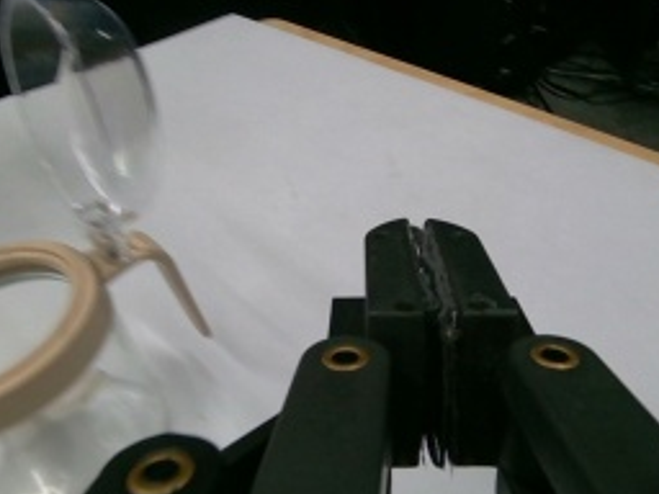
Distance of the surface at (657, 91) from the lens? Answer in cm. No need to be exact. 166 cm.
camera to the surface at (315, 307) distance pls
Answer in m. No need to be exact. Estimated at 0.31 m.
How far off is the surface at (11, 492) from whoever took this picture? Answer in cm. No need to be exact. I'd estimate 25 cm.
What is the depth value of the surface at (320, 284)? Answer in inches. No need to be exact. About 13 in.
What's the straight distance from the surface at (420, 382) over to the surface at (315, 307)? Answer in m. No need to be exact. Straight line: 0.23 m.
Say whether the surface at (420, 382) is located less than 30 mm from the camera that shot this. nope
